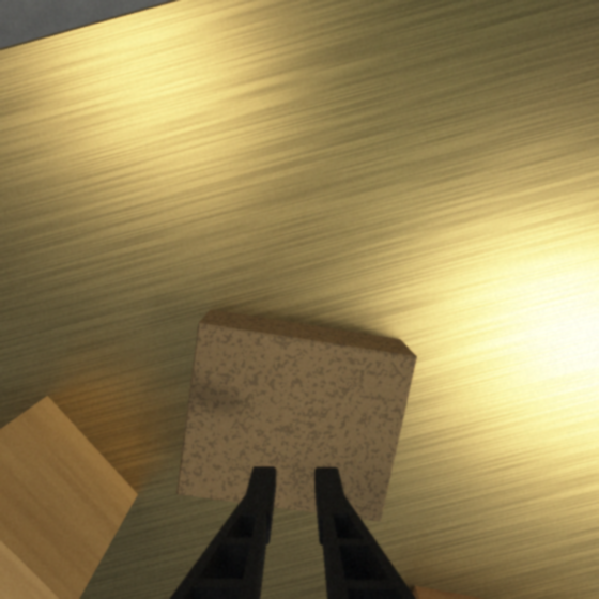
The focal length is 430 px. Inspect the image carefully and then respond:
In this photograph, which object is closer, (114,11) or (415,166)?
(415,166)

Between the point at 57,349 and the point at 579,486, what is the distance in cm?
25.7

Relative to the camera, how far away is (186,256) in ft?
0.61

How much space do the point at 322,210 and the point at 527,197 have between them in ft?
0.29

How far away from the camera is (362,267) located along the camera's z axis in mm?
190

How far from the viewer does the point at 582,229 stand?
189 mm

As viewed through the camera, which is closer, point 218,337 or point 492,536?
point 218,337

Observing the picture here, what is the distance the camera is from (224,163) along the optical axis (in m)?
0.18

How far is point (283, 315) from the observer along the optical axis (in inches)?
7.59

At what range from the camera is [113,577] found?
21.4 centimetres

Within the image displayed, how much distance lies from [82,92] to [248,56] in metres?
0.07

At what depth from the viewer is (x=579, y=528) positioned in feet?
0.71

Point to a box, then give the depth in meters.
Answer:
(293, 410), 0.171 meters

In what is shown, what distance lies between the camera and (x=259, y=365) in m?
0.17

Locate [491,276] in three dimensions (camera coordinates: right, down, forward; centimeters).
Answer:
(8.6, -1.0, 19.2)

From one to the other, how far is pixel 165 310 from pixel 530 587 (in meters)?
0.23

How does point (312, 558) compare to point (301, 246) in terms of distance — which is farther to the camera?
point (312, 558)

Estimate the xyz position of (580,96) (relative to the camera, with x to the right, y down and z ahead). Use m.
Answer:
(0.117, -0.085, 0.179)
